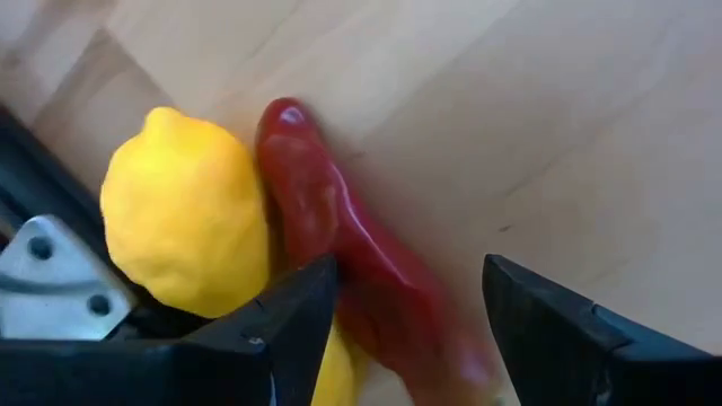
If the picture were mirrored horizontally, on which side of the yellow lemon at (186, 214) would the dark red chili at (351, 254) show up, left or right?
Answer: left
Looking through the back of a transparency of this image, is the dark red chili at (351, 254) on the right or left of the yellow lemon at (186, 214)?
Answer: left
